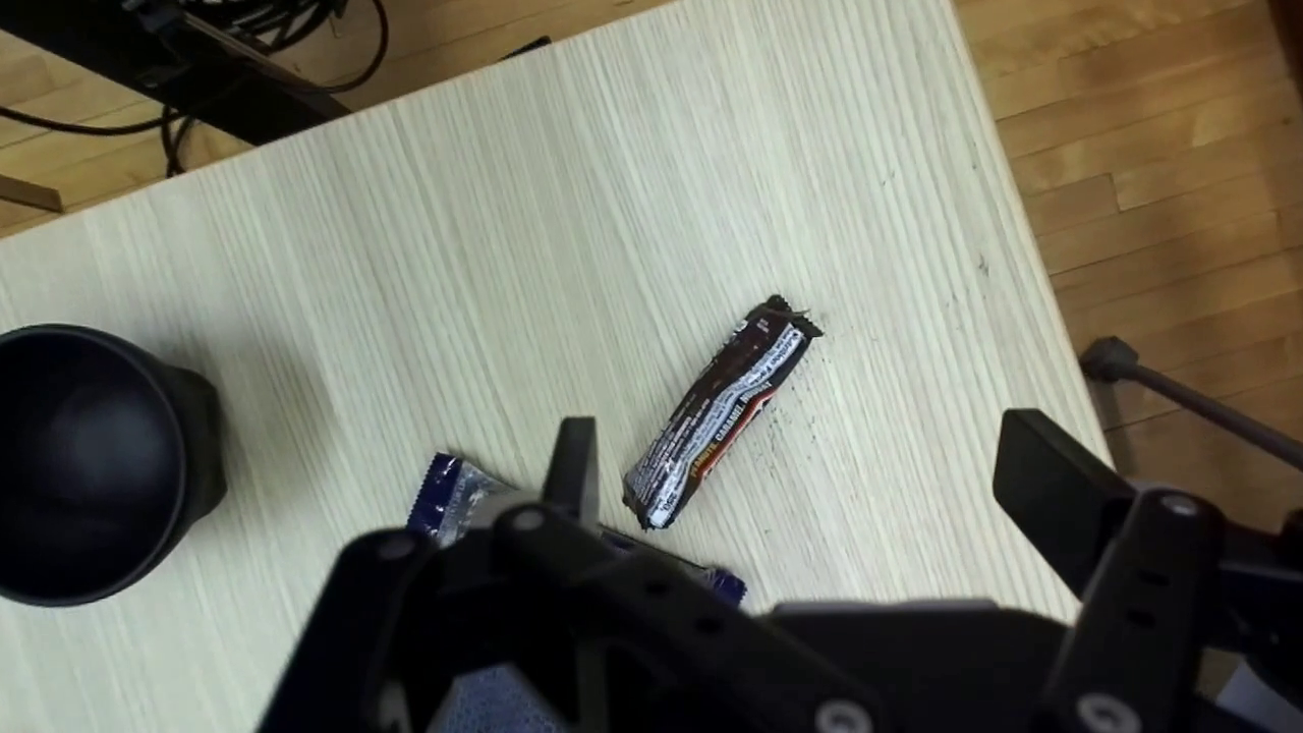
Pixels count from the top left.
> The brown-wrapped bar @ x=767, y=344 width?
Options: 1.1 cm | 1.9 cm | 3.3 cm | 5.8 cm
3.3 cm
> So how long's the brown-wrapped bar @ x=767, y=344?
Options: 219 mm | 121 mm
121 mm
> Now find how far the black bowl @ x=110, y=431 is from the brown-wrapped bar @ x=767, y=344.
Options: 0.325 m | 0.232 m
0.325 m
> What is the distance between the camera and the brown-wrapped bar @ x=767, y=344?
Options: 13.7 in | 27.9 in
13.7 in
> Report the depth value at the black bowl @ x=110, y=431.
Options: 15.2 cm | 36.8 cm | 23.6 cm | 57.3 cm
36.8 cm
